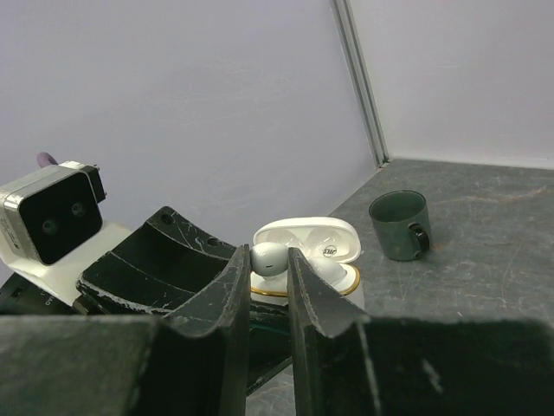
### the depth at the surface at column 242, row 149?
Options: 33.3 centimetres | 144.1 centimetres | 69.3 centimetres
69.3 centimetres

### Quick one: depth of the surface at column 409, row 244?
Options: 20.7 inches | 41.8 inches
20.7 inches

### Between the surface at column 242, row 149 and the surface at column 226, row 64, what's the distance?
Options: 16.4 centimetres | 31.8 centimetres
16.4 centimetres

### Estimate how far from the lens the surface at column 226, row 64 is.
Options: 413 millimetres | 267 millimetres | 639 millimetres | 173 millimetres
639 millimetres

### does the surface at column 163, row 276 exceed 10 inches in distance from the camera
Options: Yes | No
No

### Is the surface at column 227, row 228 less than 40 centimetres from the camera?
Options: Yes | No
No

